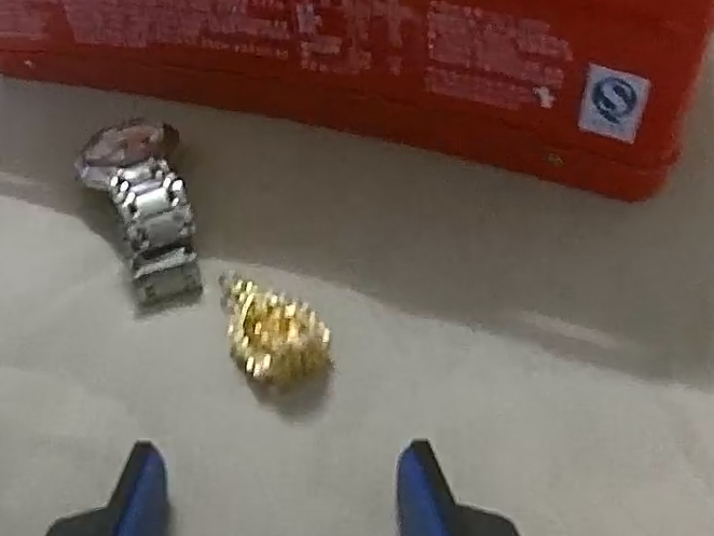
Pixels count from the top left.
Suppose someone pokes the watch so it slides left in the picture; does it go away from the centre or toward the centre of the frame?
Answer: away from the centre
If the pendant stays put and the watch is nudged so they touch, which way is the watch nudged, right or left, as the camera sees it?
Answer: right
